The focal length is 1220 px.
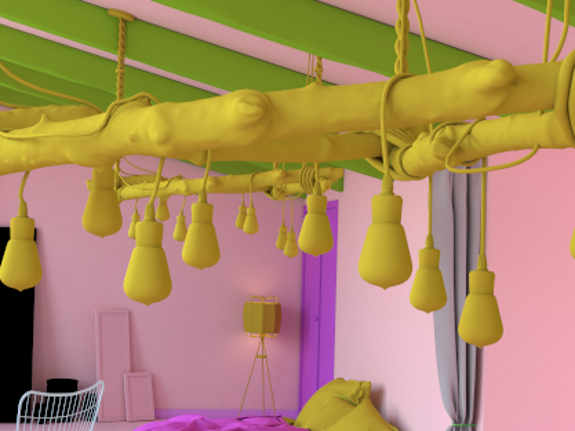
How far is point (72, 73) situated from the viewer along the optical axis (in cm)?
1056

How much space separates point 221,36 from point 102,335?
6.36m

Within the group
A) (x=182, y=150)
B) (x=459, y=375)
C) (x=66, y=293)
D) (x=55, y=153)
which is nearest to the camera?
(x=182, y=150)

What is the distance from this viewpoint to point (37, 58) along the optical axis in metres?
10.5

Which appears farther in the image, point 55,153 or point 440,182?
point 440,182

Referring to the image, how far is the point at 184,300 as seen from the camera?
567 inches

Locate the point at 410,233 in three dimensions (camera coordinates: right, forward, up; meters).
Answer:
(1.06, 10.62, -0.16)

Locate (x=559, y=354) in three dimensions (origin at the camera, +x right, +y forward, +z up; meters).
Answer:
(1.97, 8.92, -1.01)

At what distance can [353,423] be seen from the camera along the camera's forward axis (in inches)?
414

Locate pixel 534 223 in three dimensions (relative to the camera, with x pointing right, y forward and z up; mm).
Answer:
(1786, 8917, -61)

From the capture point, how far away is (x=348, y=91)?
2.33 metres

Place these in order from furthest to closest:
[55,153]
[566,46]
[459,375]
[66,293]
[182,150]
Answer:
[66,293] > [459,375] > [566,46] > [55,153] > [182,150]

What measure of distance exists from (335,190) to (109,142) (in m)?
10.5

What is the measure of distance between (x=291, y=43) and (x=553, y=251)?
121 inches

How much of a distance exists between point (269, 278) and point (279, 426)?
3.68 metres

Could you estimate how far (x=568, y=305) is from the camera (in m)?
8.96

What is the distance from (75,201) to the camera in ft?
46.5

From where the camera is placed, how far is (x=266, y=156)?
3351mm

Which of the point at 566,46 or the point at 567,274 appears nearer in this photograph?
the point at 566,46

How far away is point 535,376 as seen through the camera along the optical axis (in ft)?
29.2

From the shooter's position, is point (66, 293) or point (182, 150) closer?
point (182, 150)

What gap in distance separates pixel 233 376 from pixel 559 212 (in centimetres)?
643

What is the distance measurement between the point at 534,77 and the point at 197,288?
12352 millimetres
